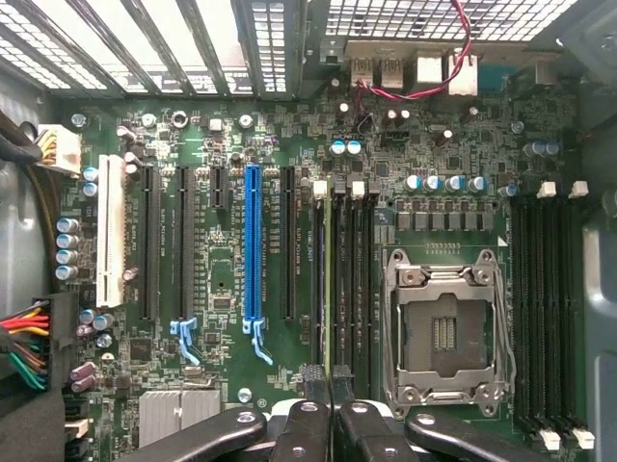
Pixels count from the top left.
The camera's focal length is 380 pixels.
Input: Distance of point x=392, y=209 relative to point x=382, y=272?
Options: 40 mm | 72 mm
Output: 40 mm
Input: Estimate depth: the CPU socket seen at x=442, y=332.
Options: 231 mm | 431 mm
Output: 231 mm
Input: Depth to point x=21, y=309, please.
Options: 72 mm | 202 mm | 143 mm | 101 mm
Output: 202 mm
Input: Range to point x=399, y=247?
Options: 234 mm | 71 mm | 39 mm | 129 mm
Output: 234 mm
Input: what depth is point x=228, y=176 at
Options: 228 mm | 356 mm | 146 mm
Output: 228 mm
Input: Give me the range from the camera to point x=392, y=209.
Options: 235 mm | 433 mm
Output: 235 mm
Input: Judging by depth only, is point x=431, y=19 nearer to the viewer than point x=443, y=156?
Options: No | Yes
Output: Yes
Input: So how far away from us is point x=382, y=272 in this picture?
Options: 231 mm | 134 mm
Output: 231 mm
